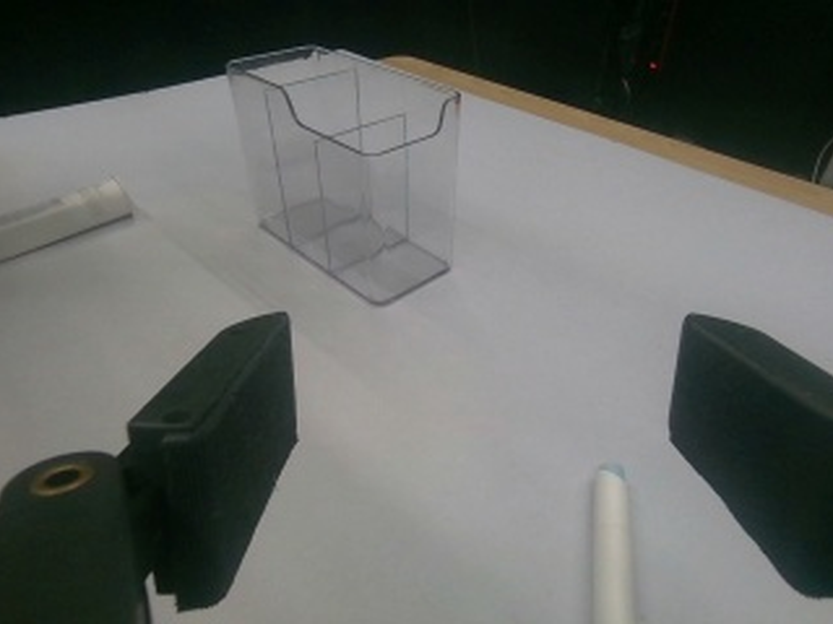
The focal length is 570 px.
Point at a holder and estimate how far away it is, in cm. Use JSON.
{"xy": [352, 167], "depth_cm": 25.9}
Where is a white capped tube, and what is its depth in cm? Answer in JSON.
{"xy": [53, 224], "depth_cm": 34.4}
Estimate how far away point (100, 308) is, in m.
0.301
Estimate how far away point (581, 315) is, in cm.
30.2
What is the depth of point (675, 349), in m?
0.282
